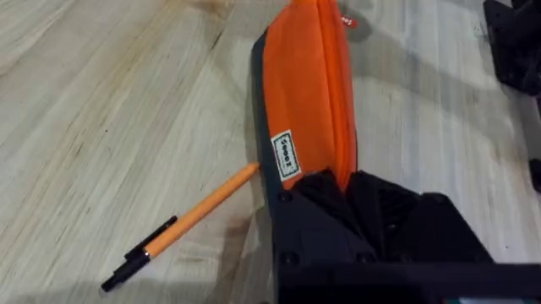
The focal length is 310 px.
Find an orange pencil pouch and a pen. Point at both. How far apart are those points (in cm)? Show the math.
Orange pencil pouch: at (305, 122), depth ≈ 21.9 cm
Pen: at (175, 227), depth ≈ 22.6 cm
Difference across the image ≈ 12.2 cm
Depth difference = 22.6 - 21.9 = 0.7 cm
Distance = √(difference across the image² + depth difference²) = √(12.2² + 0.7²) = 12.2 cm
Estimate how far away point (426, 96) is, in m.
0.386
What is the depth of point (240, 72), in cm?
31.9
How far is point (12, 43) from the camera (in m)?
0.262
